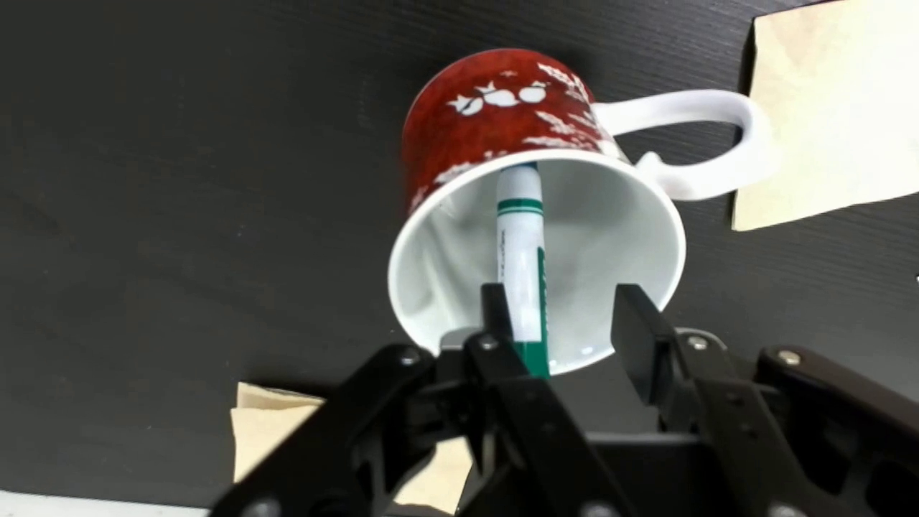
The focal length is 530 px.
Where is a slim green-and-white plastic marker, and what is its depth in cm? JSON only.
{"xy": [521, 241], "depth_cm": 19.1}
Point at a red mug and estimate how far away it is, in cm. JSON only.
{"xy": [505, 112], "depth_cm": 17.3}
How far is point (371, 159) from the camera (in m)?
0.24
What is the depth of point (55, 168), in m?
0.23
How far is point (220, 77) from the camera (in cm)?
21.6
